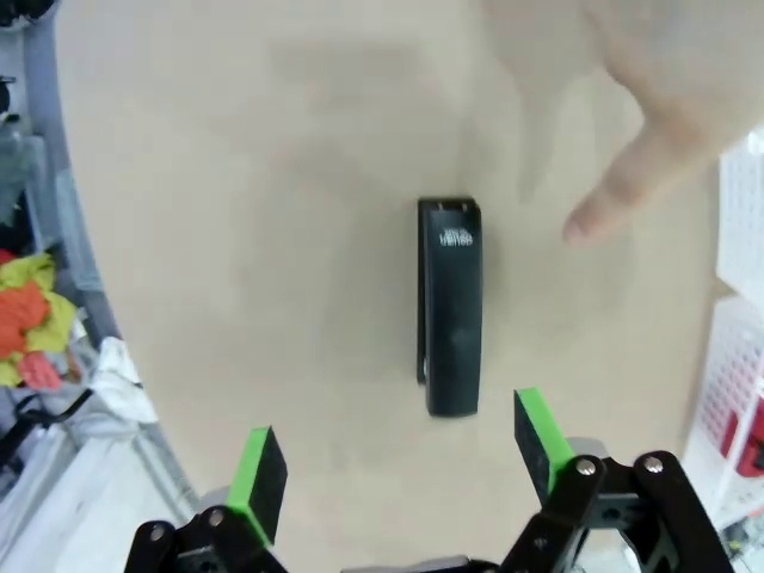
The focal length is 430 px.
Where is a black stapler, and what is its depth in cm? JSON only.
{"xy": [449, 321], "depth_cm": 21.6}
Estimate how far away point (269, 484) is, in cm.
12.8
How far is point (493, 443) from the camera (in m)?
0.305
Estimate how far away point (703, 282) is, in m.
0.262
